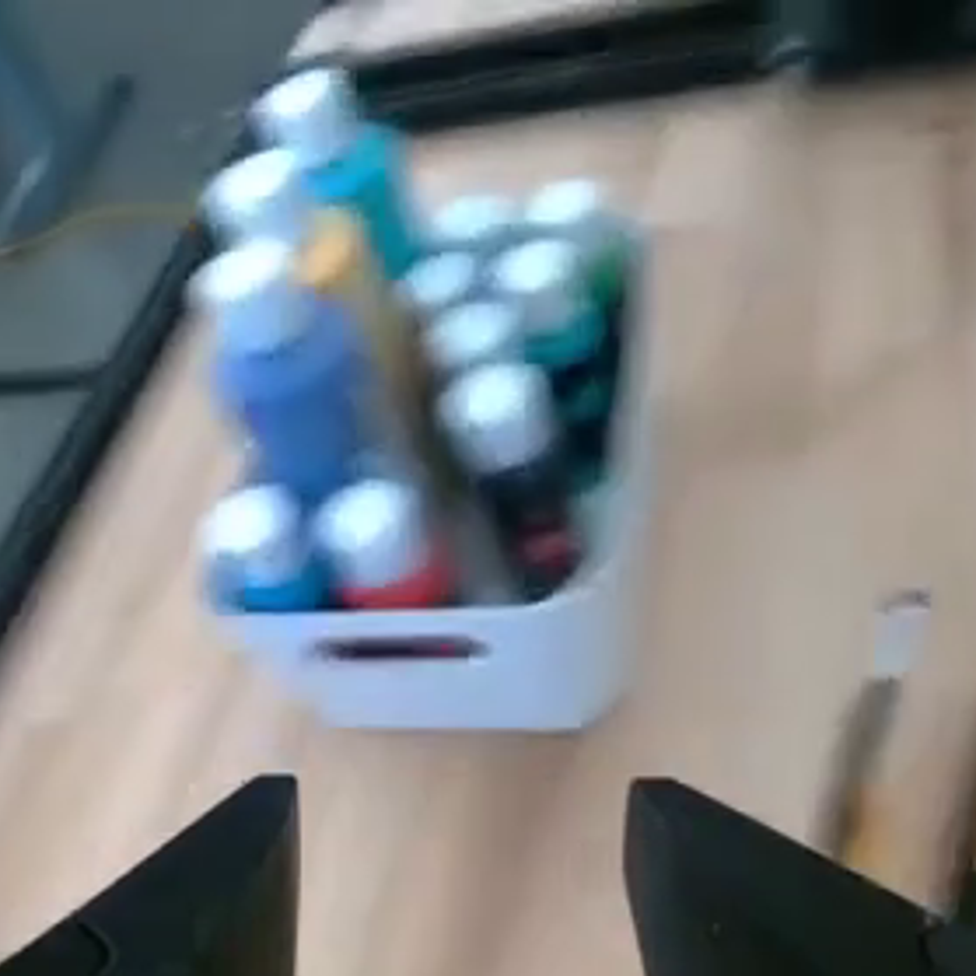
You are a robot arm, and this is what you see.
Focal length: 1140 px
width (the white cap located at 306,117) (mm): 34
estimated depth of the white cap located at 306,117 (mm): 382
